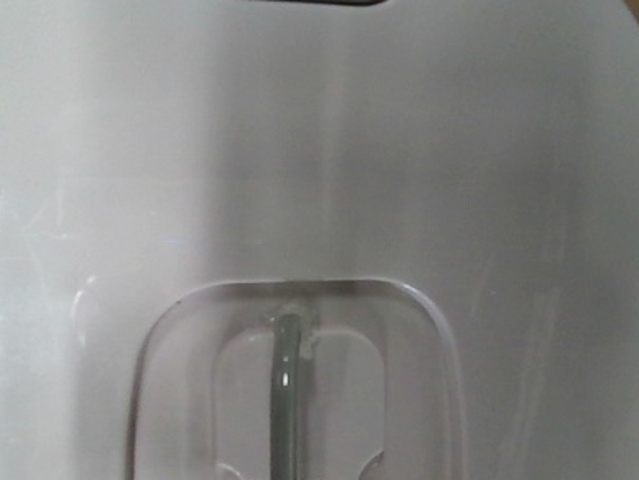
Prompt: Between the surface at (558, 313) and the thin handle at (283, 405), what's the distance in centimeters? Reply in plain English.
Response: Estimated: 10 centimeters.

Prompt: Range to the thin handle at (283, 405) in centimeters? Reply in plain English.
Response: 17 centimeters or so.

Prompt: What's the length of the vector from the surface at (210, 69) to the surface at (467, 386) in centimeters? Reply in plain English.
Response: They're about 13 centimeters apart.

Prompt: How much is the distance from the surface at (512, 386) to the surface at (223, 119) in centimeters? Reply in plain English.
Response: Roughly 13 centimeters.

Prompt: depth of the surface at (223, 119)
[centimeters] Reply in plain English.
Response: Looks like 19 centimeters.

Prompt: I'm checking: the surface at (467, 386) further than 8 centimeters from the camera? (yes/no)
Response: yes

